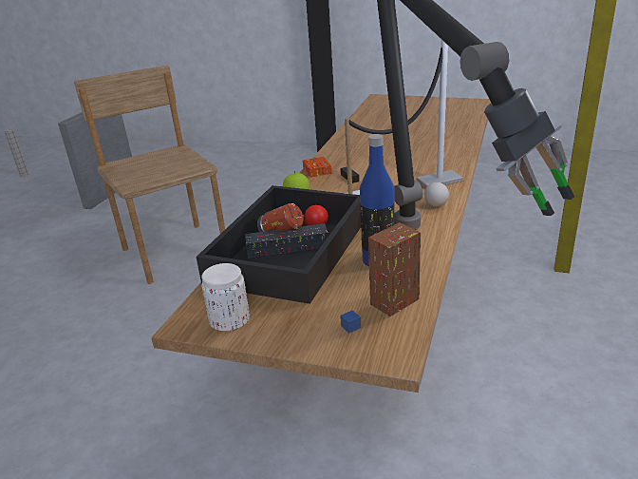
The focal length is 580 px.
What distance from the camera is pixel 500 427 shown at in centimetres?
181.9

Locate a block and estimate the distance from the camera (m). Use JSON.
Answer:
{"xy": [350, 321], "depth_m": 1.110}

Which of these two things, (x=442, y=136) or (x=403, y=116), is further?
(x=442, y=136)

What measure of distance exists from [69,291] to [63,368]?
55.0 centimetres

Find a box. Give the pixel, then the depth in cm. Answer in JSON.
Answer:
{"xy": [394, 268], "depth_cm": 110.9}

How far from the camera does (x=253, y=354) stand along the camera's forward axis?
3.591 feet

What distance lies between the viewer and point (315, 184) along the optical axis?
1.74 meters

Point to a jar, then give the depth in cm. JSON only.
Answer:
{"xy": [281, 219], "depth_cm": 139.1}

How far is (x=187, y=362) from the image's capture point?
7.270 ft

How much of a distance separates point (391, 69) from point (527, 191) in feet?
1.72

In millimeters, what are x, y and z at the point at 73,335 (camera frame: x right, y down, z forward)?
(-990, 386, 2420)

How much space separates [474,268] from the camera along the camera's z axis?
8.609 ft

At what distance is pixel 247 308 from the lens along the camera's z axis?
1.17 m

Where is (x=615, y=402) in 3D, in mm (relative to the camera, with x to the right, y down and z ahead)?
(988, 543, 1864)

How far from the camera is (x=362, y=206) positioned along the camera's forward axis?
49.79 inches

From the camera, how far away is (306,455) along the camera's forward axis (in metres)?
1.79

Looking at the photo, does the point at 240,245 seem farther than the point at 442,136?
No

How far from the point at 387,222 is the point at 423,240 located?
183 millimetres

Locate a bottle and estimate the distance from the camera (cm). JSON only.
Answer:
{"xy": [375, 196], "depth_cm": 122.8}

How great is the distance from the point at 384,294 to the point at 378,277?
3.5 cm

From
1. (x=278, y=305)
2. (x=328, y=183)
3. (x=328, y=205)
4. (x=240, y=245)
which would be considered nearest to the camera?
(x=278, y=305)
